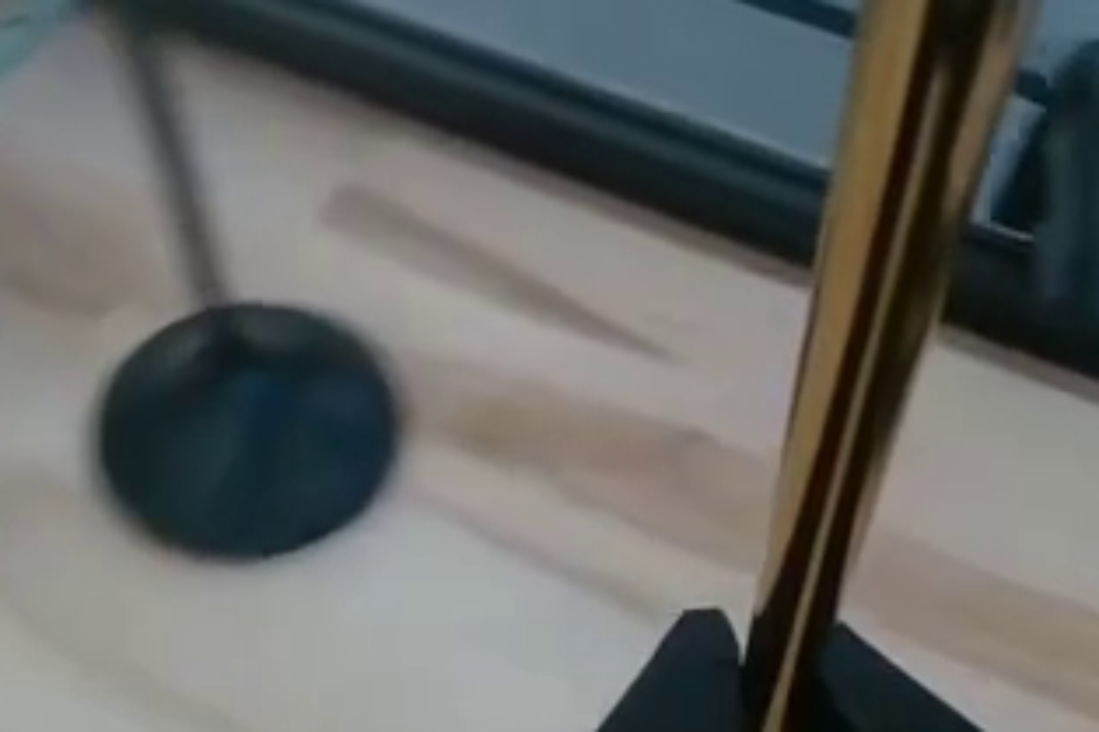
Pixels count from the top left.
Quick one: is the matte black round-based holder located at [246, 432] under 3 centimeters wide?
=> nope
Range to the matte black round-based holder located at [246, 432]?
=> The matte black round-based holder located at [246, 432] appears at a camera distance of 24.9 centimeters.
